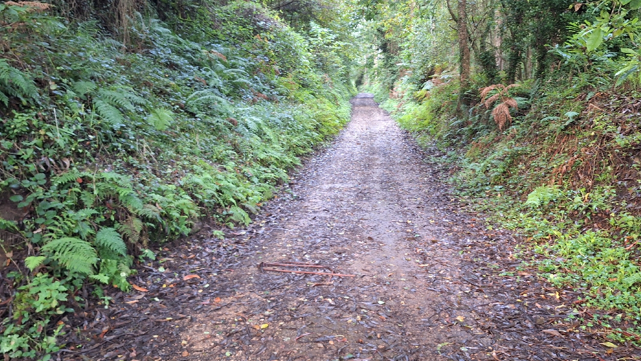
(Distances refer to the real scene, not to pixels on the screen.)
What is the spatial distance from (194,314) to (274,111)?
8.94m

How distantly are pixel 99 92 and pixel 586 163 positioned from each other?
25.0ft

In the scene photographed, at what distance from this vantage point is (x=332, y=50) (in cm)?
2325

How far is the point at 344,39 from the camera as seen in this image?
25.3m

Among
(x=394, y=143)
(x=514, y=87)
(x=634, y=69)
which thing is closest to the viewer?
(x=634, y=69)

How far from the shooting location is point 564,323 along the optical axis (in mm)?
3765

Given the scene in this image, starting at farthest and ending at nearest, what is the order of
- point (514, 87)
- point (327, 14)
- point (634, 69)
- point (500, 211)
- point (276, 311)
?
point (327, 14) → point (514, 87) → point (500, 211) → point (276, 311) → point (634, 69)

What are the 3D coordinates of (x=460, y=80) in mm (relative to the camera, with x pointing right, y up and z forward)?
(4473, 3165, 12345)

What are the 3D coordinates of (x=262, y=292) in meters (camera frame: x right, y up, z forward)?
(-0.65, -1.27, 4.45)

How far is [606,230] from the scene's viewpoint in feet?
16.4

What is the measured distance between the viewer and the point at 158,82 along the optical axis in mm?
8313

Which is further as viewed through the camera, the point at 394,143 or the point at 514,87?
the point at 394,143

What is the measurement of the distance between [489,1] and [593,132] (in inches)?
354

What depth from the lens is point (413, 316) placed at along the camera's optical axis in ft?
13.1

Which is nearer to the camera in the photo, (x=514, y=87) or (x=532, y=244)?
(x=532, y=244)

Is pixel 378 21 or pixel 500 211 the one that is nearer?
pixel 500 211

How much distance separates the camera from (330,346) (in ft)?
11.6

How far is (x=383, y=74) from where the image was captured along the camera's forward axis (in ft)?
108

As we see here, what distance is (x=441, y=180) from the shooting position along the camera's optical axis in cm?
924

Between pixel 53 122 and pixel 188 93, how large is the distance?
4.42 meters

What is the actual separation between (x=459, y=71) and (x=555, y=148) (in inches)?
351

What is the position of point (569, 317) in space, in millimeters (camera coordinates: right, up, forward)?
(2488, -1366, 3838)

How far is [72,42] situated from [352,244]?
547cm
